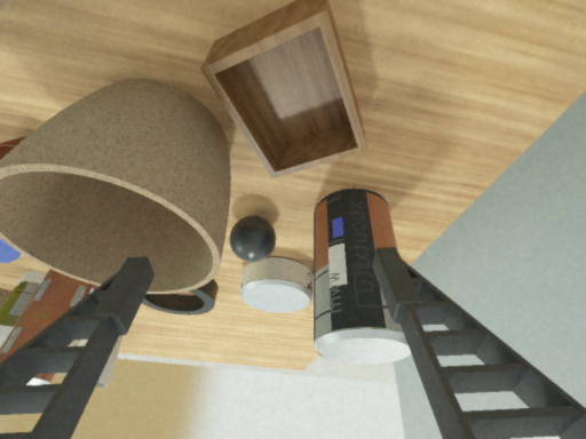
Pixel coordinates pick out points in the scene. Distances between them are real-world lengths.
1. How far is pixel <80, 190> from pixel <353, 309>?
20 cm.
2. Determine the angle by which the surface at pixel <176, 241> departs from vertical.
6 deg.
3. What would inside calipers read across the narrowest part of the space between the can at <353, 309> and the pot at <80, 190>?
7 cm.
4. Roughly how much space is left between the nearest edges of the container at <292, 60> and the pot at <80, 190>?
2 cm.
